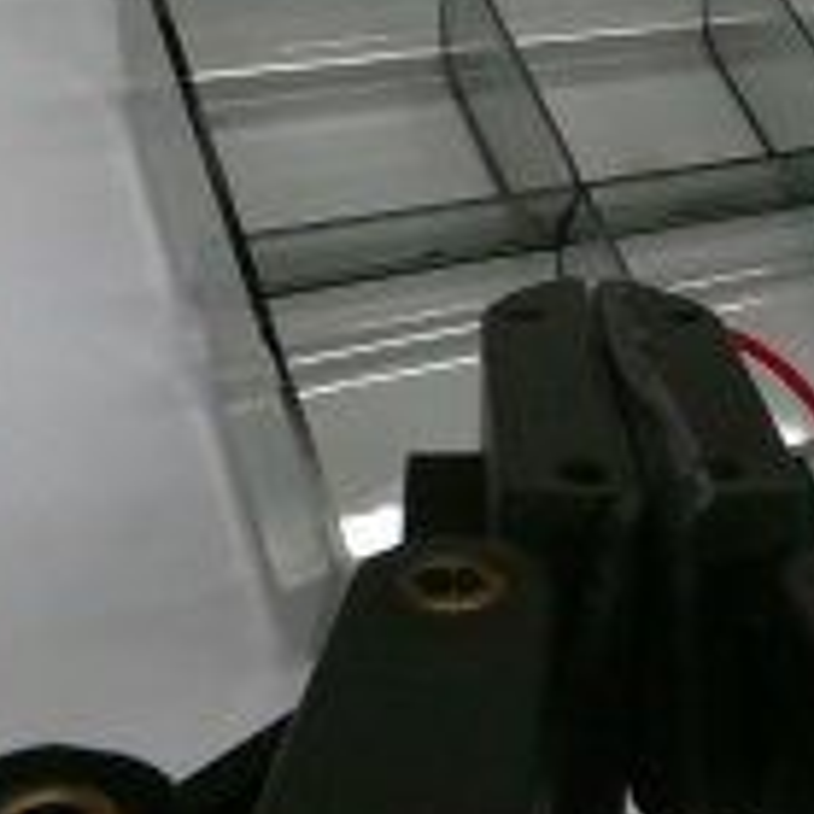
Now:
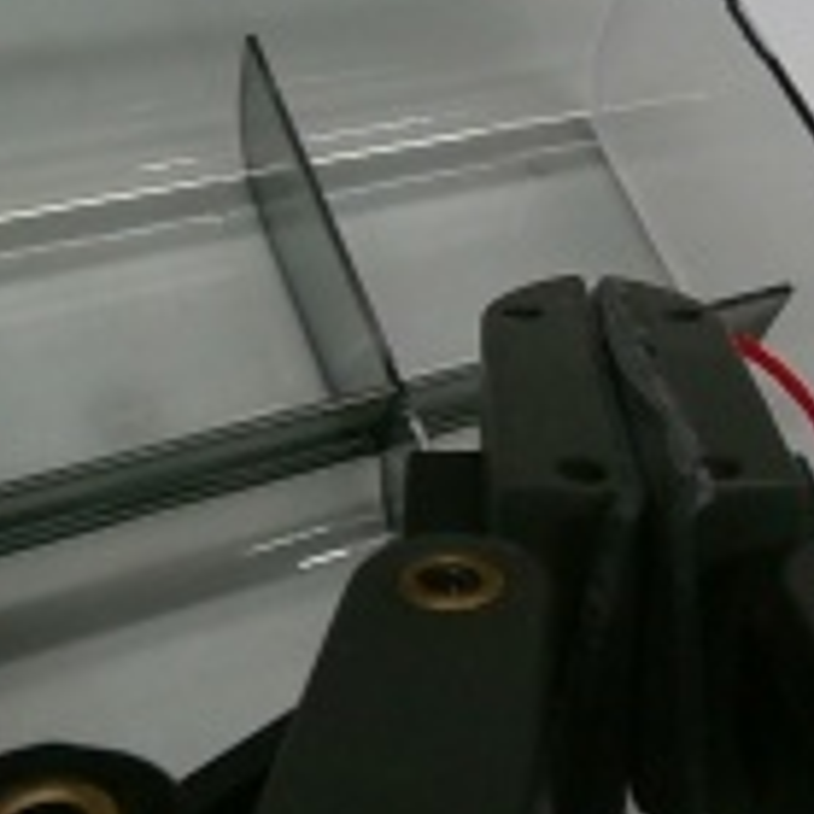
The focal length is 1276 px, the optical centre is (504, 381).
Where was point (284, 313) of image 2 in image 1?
[738, 121]
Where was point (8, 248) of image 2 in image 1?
[550, 64]
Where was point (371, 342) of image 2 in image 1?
out of view
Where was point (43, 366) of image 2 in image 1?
[588, 140]
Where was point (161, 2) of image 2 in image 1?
out of view
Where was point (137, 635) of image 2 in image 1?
hidden
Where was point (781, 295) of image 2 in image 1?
out of view
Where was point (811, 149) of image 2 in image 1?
out of view
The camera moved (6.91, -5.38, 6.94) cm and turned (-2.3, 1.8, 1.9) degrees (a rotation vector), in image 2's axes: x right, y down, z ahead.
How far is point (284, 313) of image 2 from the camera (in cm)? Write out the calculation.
Same point in image 1: (738, 121)
Lens distortion: small
Without the rotation = (738, 121) rotated by (2.3, -1.8, -1.9) degrees = (689, 62)
Disparity in x = 689 - 284 = 405 px
Pixels from centre = 689 - 504 = 185 px
Depth = (focal length × move right - pixels from centre × move ahead) / disparity = (1276 × 6.91 - 185 × 6.94) / 405 = (8817.16 - 1283.9) / 405 = 7533.26 / 405 = 18.6 cm
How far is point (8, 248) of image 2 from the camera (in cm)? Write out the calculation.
Same point in image 1: (550, 64)
Lens distortion: small
Without the rotation = (550, 64) rotated by (2.3, -1.8, -1.9) degrees = (499, 9)
Disparity in x = 499 - 8 = 491 px
Pixels from centre = 499 - 504 = -5 px
Depth = (focal length × move right - pixels from centre × move ahead) / disparity = (1276 × 6.91 - (-5) × 6.94) / 491 = (8817.16 - (-34.7)) / 491 = 8851.86 / 491 = 18.0 cm
